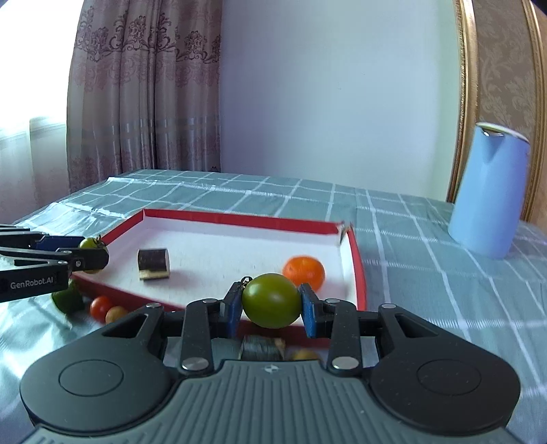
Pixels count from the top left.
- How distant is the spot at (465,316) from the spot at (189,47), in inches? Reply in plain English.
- The direct distance between the spot at (189,47) and the spot at (465,316) works out to 58.9 inches.
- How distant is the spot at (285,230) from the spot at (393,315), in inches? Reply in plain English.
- The direct distance between the spot at (393,315) and the spot at (285,230) works out to 11.2 inches.
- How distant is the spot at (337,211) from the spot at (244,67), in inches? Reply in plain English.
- The direct distance between the spot at (244,67) and the spot at (337,211) works out to 43.8 inches.
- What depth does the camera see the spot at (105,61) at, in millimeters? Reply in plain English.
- The depth of the spot at (105,61) is 732 millimeters.
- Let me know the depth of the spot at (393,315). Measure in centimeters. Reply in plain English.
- Relative to the camera, the spot at (393,315) sits at a depth of 7.9 centimeters.
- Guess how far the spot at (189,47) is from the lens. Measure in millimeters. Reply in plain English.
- In camera coordinates, the spot at (189,47) has a depth of 1048 millimeters.
